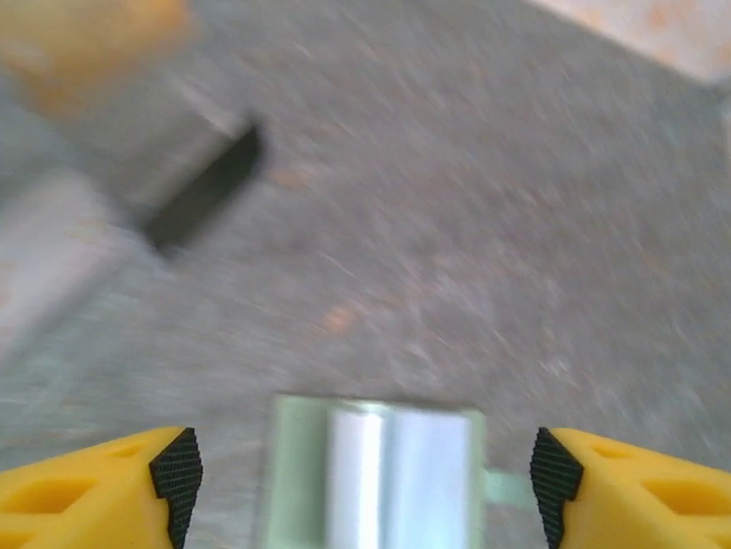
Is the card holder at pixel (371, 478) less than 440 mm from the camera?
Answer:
yes
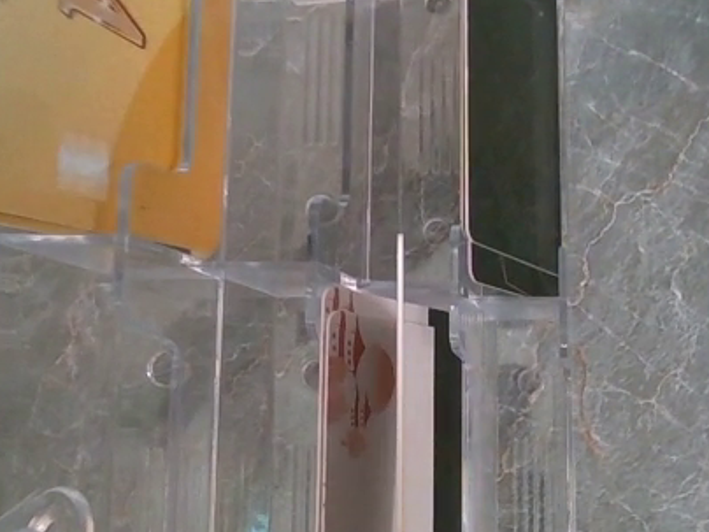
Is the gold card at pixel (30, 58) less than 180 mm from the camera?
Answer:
yes
